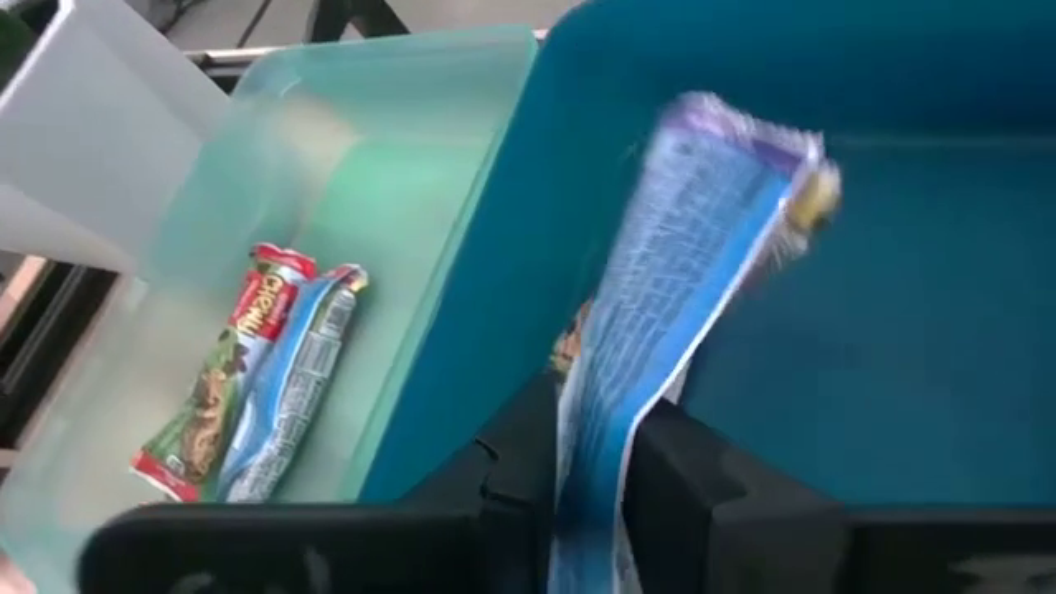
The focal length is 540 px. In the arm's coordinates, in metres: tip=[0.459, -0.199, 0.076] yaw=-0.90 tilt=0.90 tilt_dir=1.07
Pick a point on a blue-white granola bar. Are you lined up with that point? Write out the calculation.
Blue-white granola bar: pixel (685, 281)
Where the gripper would land if lowered vertically: (674, 455)
Gap right in the image ≈ 0.027 m
Gap up in the image ≈ 0.008 m
Image right, in the arm's axes = (cos(yaw), sin(yaw)) = (cos(-0.90), sin(-0.90)) = (0.622, -0.783)
Image up, in the arm's axes = (-sin(yaw), cos(yaw)) = (0.783, 0.622)
Move = gap right * image right + gap up * image up = 0.027 * (0.622, -0.783) + 0.008 * (0.783, 0.622) = (0.023, -0.016) m
Target = tip + move = (0.459, -0.199) + (0.023, -0.016) = (0.482, -0.215) m
Length of the move = sqrt(0.023^2 + (-0.016)^2) = 0.028 m
Lined up (within 0.02 m)? 0.028 >= 0.02, so no
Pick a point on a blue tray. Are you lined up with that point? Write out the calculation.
Blue tray: pixel (924, 248)
Where the gripper would land if lowered vertically: (674, 455)
Gap right in the image ≈ 0.087 m
Gap up in the image ≈ 0.058 m
Image right, in the arm's axes = (cos(yaw), sin(yaw)) = (cos(-0.90), sin(-0.90)) = (0.622, -0.783)
Image up, in the arm's axes = (-sin(yaw), cos(yaw)) = (0.783, 0.622)
Move = gap right * image right + gap up * image up = 0.087 * (0.622, -0.783) + 0.058 * (0.783, 0.622) = (0.100, -0.032) m
Target = tip + move = (0.459, -0.199) + (0.100, -0.032) = (0.559, -0.231) m
Length of the move = sqrt(0.100^2 + (-0.032)^2) = 0.105 m
Lined up (within 0.02 m)? 0.105 >= 0.02, so no
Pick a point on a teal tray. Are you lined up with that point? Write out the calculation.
Teal tray: pixel (405, 215)
Where the gripper would land if lowered vertically: (674, 455)
Gap right in the image ≈ -0.127 m
Gap up in the image ≈ 0.133 m
Image right, in the arm's axes = (cos(yaw), sin(yaw)) = (cos(-0.90), sin(-0.90)) = (0.622, -0.783)
Image up, in the arm's axes = (-sin(yaw), cos(yaw)) = (0.783, 0.622)
Move = gap right * image right + gap up * image up = -0.127 * (0.622, -0.783) + 0.133 * (0.783, 0.622) = (0.025, 0.182) m
Target = tip + move = (0.459, -0.199) + (0.025, 0.182) = (0.484, -0.017) m
Length of the move = sqrt(0.025^2 + 0.182^2) = 0.184 m
Lined up (within 0.02 m)? 0.184 >= 0.02, so no
